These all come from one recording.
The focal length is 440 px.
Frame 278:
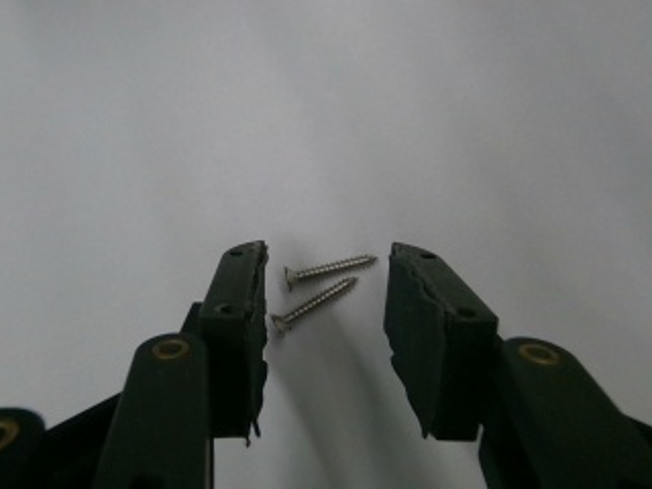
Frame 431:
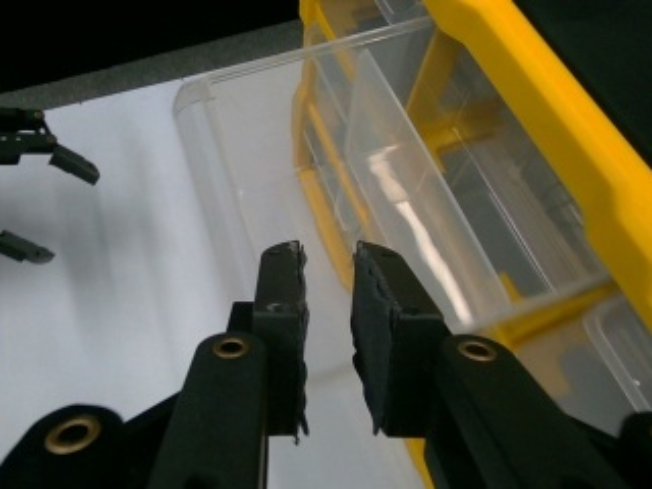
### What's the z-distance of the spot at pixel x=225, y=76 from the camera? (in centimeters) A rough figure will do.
17 centimeters

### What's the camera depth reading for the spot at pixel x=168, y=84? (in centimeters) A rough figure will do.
54 centimeters

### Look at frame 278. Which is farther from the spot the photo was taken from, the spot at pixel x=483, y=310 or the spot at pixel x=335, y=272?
the spot at pixel x=335, y=272

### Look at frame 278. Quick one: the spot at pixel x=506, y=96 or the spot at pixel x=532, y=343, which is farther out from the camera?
the spot at pixel x=506, y=96

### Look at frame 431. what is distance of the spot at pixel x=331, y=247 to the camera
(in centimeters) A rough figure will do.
44 centimeters

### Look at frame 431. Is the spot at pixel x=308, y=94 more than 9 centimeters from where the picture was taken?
yes

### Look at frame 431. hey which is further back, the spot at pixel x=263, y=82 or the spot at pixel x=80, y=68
the spot at pixel x=80, y=68

